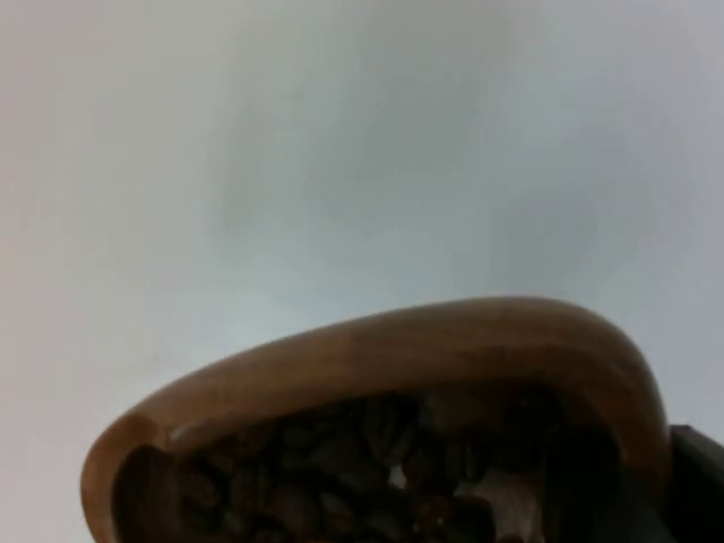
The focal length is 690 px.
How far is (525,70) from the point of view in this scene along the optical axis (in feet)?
0.969

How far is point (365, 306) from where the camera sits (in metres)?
0.303

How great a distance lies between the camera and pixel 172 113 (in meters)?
0.297

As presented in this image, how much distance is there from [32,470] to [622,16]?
322mm

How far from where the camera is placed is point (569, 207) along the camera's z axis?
0.300 metres

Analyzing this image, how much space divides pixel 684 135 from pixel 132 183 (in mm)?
238

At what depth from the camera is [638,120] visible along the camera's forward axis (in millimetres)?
297

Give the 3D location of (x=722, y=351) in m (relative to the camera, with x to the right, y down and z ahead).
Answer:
(0.158, 0.026, 0.304)

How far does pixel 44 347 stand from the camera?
0.305 meters

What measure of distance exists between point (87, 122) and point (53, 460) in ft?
0.489

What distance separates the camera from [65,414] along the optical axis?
0.307 m

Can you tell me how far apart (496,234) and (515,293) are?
0.089 ft

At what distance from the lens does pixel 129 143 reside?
11.74 inches

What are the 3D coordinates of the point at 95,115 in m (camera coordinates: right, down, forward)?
(-0.113, -0.075, 0.297)

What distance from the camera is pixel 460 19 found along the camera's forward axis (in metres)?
0.294

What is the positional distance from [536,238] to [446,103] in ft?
0.230

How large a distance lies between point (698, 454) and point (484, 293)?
19.8 cm

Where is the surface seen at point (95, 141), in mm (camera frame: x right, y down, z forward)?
(-114, -64, 298)
